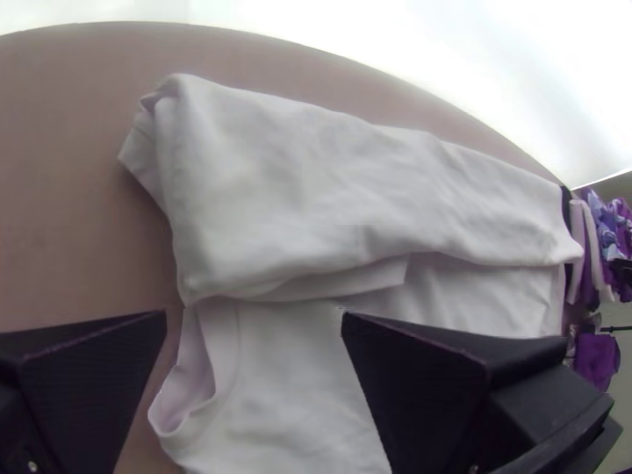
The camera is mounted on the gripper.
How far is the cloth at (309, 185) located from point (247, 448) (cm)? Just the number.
16.4

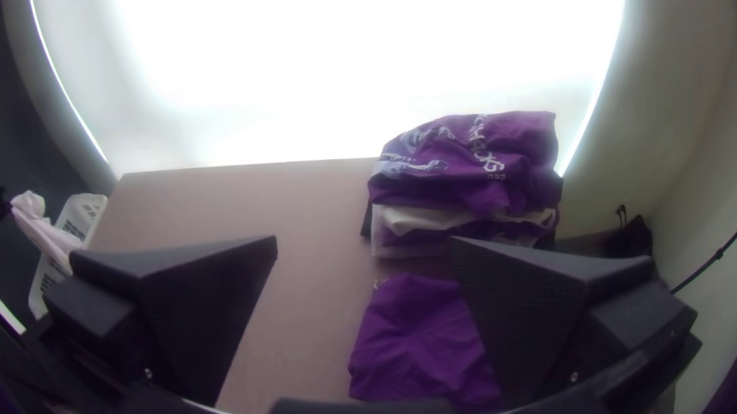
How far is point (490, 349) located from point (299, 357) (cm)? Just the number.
37.2

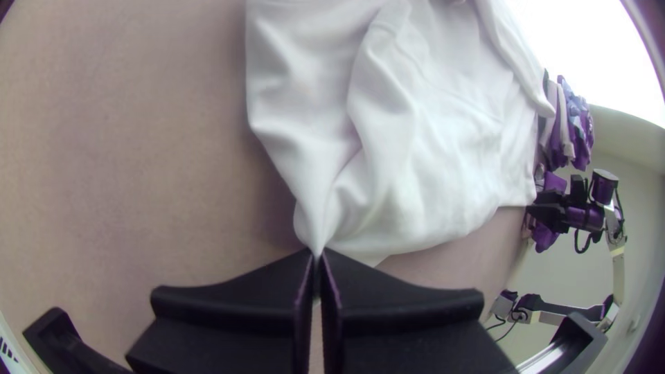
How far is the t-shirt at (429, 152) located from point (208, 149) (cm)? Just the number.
14.8

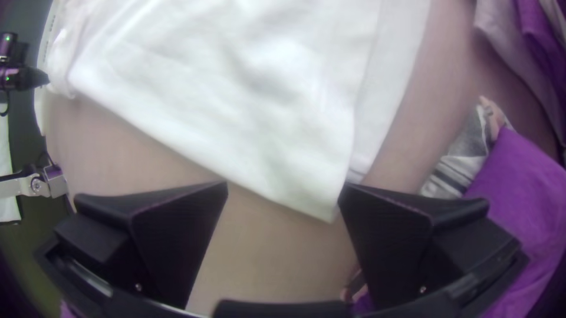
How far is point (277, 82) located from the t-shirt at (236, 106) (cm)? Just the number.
3.0

